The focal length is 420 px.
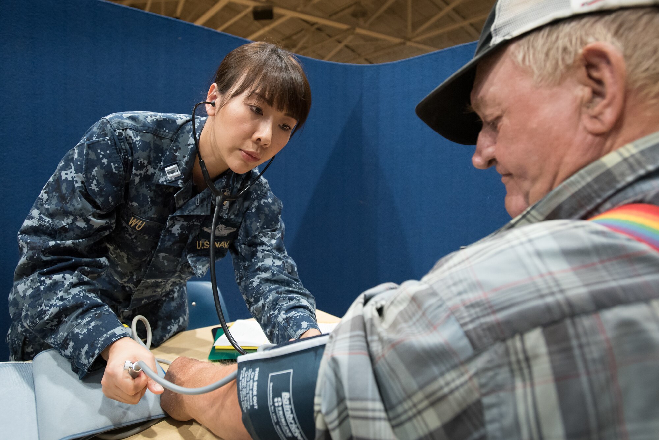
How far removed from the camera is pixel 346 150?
2.40m

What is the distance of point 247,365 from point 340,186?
1952mm

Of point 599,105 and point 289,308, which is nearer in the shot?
point 599,105

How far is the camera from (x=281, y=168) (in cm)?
218

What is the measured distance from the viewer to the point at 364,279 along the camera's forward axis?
2484 millimetres

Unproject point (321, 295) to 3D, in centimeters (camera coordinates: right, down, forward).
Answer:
(-4, 43, 242)

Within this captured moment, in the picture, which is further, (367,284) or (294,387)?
(367,284)

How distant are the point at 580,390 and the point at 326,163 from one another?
2.10 metres

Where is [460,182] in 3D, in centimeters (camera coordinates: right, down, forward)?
(63, -18, 204)

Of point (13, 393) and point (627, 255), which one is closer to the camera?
point (627, 255)

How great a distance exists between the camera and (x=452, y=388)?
1.07ft

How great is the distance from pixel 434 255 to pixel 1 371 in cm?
182

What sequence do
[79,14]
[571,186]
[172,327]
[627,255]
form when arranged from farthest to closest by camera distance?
[79,14] → [172,327] → [571,186] → [627,255]

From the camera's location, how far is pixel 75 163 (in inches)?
35.1

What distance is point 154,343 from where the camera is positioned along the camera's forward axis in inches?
43.6

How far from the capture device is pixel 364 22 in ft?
20.5

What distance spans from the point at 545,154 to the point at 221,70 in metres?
0.88

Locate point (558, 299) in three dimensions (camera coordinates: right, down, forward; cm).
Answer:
(17, 6, 31)

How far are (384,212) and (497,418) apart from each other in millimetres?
2089

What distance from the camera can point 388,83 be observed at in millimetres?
2309

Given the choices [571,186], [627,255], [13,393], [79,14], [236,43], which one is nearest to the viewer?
[627,255]

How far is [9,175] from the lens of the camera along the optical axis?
4.77 ft

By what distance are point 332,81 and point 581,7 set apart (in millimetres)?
2000
